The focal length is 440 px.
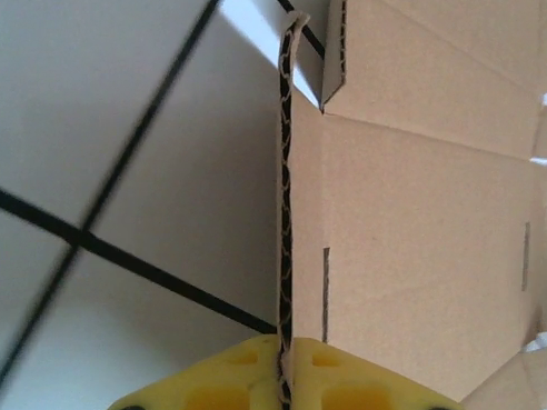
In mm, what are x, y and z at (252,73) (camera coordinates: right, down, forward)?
(-7, -42, 141)

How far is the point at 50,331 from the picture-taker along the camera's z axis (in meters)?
0.10

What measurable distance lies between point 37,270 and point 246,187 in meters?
0.07

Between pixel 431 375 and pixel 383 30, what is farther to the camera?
pixel 431 375

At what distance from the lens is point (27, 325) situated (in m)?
0.10

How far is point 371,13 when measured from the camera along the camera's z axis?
0.597ft

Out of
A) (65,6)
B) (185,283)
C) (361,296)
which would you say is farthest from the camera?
(361,296)

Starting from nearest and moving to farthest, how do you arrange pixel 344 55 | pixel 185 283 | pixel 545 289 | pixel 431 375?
1. pixel 185 283
2. pixel 344 55
3. pixel 431 375
4. pixel 545 289

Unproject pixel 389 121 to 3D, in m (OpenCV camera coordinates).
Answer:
(0.052, -0.038, 0.197)

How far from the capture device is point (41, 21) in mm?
96

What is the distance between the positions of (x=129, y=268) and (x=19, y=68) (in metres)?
0.05

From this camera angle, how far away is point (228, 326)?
0.14 meters

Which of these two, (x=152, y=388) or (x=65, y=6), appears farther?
(x=65, y=6)

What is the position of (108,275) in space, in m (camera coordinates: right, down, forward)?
(-0.041, 0.018, 0.110)

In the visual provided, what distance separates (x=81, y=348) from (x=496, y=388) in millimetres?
306

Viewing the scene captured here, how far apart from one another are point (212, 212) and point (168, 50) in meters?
0.05

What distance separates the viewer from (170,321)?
12.4cm

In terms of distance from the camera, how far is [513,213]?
12.81 inches

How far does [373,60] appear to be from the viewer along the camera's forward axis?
185 mm

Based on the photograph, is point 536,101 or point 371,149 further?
point 536,101

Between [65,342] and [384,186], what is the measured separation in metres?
0.14

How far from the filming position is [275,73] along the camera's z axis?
148mm

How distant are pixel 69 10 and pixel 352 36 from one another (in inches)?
4.32
